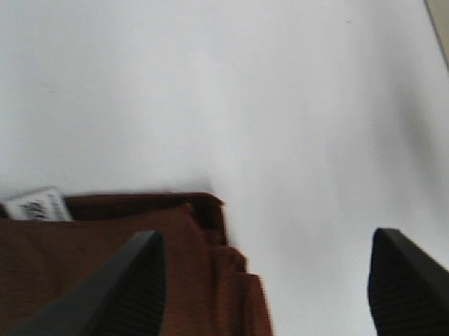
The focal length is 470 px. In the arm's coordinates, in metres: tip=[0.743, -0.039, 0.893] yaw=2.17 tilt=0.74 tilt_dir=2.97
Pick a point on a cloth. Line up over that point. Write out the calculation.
Cloth: at (20, 264)
Spot straight below the gripper: (107, 233)
Gap right in the image ≈ -0.040 m
Gap up in the image ≈ -0.012 m
Image right, in the arm's axes = (cos(yaw), sin(yaw)) = (cos(2.17), sin(2.17)) = (-0.564, 0.826)
Image up, in the arm's axes = (-sin(yaw), cos(yaw)) = (-0.826, -0.564)
Move = gap right * image right + gap up * image up = -0.040 * (-0.564, 0.826) + (-0.012) * (-0.826, -0.564) = (0.032, -0.026) m
Goal = tip + move = (0.743, -0.039) + (0.032, -0.026) = (0.775, -0.065) m
Length of the move = sqrt(0.032^2 + (-0.026)^2) = 0.041 m
Lined up before the move (within 0.02 m)? 0.041 >= 0.02, so no
